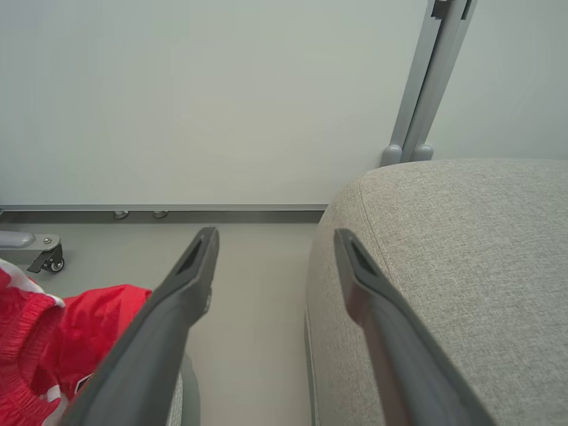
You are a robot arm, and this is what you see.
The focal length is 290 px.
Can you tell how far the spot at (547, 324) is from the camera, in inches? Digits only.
7.2
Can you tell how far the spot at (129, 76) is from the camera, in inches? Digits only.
19.6
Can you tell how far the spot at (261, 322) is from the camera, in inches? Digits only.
21.6
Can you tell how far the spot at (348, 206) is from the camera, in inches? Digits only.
13.3
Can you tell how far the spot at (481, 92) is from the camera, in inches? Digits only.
22.0
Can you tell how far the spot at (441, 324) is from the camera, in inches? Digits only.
7.9
